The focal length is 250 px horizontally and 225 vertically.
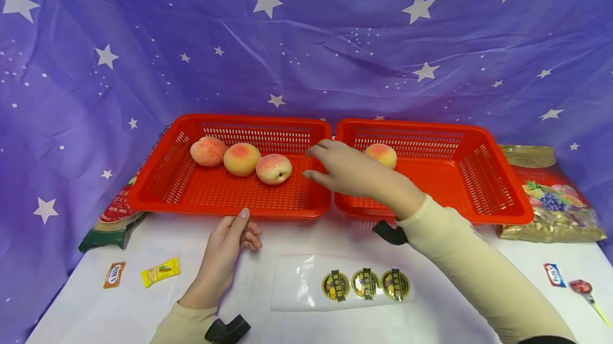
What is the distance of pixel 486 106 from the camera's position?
0.535m

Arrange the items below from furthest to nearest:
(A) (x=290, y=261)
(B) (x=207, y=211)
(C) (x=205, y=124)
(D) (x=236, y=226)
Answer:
(C) (x=205, y=124)
(B) (x=207, y=211)
(A) (x=290, y=261)
(D) (x=236, y=226)

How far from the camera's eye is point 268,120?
577 mm

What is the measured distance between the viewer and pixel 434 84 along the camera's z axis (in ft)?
1.621

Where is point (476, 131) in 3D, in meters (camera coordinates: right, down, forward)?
(0.381, -0.102, 0.534)

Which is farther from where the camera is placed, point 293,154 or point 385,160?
point 293,154

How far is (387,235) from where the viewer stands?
1.154 feet

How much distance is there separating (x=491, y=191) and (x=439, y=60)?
311 millimetres

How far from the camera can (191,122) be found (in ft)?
1.889

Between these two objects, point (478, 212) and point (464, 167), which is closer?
point (478, 212)

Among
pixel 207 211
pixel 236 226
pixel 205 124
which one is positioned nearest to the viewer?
pixel 236 226

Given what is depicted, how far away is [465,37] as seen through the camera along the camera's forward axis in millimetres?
411

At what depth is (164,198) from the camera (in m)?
0.500

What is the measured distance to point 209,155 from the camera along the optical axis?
558 mm

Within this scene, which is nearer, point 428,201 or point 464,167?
point 428,201

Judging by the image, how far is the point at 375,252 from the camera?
0.470 m

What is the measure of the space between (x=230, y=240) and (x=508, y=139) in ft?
2.335

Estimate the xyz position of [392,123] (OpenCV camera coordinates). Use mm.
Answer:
(195, -122, 555)

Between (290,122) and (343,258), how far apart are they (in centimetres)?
34.0

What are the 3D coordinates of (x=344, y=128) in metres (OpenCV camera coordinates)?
(0.083, -0.106, 0.541)

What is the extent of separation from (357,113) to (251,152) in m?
0.265

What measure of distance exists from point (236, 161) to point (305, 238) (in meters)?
0.231

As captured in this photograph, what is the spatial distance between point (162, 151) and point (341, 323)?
0.474 meters
